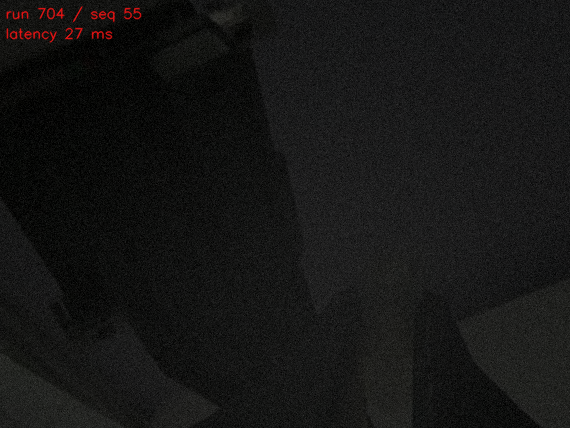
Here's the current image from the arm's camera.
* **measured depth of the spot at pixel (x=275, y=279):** 0.197 metres
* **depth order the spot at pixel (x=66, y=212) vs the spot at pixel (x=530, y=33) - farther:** the spot at pixel (x=530, y=33)
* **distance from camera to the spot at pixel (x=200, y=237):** 0.193 metres
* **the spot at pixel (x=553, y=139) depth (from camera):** 0.634 metres
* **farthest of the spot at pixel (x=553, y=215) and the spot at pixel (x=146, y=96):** the spot at pixel (x=553, y=215)
